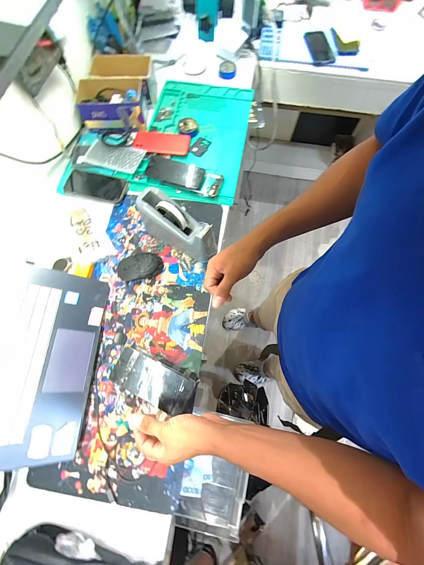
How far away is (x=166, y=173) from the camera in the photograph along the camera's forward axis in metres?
0.692

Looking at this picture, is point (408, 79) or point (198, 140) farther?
point (408, 79)

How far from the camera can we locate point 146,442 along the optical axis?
1.253 feet

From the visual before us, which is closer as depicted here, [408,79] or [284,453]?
[284,453]

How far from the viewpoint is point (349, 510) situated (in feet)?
0.874

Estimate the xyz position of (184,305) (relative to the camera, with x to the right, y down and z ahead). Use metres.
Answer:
(-0.066, 0.055, 0.580)

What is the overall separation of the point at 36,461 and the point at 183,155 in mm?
783

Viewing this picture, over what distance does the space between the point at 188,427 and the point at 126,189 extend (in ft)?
2.020

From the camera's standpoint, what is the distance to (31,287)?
485 millimetres

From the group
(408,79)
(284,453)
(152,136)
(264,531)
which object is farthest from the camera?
(264,531)

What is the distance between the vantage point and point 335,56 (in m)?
0.833

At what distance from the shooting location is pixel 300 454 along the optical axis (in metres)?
0.311

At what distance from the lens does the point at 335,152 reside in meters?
1.460

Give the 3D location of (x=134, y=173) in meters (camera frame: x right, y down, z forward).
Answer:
(-0.220, -0.312, 0.699)

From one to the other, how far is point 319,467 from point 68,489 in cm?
47.2

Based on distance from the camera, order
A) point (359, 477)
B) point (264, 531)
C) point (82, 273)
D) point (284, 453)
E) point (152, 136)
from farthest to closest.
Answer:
point (264, 531) → point (152, 136) → point (82, 273) → point (284, 453) → point (359, 477)

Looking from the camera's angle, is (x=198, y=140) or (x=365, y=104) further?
(x=365, y=104)

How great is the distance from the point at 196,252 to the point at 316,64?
2.681 ft

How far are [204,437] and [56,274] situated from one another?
43.3cm

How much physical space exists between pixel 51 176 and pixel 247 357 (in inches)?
43.10

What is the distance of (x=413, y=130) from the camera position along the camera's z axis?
188mm

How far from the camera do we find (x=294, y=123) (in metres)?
1.341

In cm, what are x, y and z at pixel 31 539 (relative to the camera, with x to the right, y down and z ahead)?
(-30.6, 43.7, 41.6)
